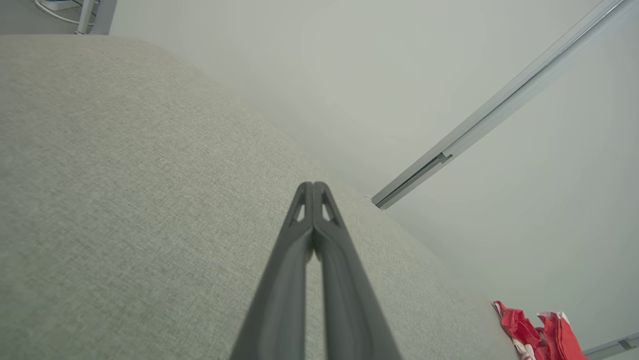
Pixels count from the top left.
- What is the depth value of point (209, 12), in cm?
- 63.9 centimeters
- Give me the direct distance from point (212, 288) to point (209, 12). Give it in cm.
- 72.3 centimeters
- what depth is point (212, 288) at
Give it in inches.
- 7.0 inches
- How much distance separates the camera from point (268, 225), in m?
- 0.253 meters
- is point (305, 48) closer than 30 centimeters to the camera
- No
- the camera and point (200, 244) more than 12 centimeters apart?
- Yes
